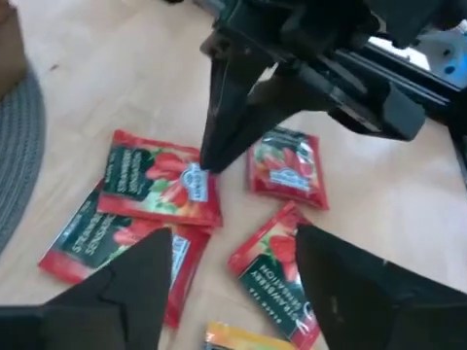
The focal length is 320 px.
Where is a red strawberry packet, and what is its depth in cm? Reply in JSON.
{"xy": [157, 189], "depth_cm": 19.7}
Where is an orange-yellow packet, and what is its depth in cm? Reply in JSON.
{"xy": [220, 334], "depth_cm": 16.3}
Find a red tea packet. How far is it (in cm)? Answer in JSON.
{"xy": [284, 168], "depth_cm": 24.1}
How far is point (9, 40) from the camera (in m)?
0.19
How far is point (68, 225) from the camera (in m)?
0.17
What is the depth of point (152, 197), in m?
0.19
